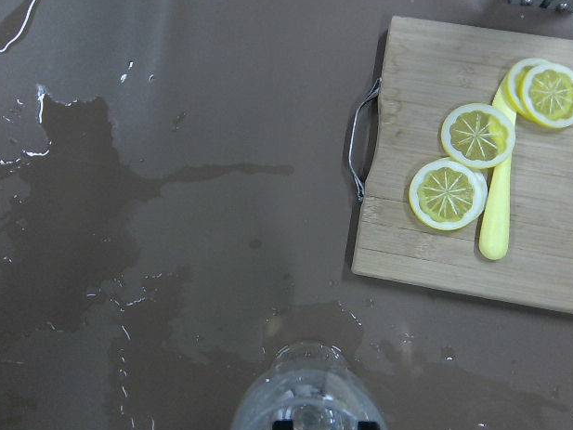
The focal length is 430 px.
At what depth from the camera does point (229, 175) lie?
389 mm

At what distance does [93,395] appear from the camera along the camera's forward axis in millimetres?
357

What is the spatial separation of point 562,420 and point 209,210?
331 millimetres

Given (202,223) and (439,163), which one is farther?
(202,223)

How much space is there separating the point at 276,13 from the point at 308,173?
0.548ft

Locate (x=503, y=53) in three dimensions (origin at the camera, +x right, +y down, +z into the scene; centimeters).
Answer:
(19.4, -14.4, 38.0)

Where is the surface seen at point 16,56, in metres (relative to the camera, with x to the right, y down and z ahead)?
(-0.271, -0.159, 0.428)

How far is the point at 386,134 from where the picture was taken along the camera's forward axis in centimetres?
37.1

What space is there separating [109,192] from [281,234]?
16.3 centimetres

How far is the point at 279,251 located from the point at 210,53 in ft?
0.672

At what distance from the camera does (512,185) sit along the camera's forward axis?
0.356 metres

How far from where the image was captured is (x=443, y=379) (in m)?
0.344

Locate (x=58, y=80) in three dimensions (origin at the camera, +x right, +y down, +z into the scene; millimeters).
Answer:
(-224, -132, 420)

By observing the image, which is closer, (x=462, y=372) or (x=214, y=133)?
(x=462, y=372)

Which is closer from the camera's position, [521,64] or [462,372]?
[462,372]

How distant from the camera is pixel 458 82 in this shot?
0.377 m

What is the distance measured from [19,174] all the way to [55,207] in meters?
0.050

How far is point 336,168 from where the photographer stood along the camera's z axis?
1.262ft

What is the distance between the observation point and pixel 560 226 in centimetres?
34.7

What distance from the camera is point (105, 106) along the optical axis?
1.347 ft

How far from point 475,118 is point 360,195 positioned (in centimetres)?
11.6
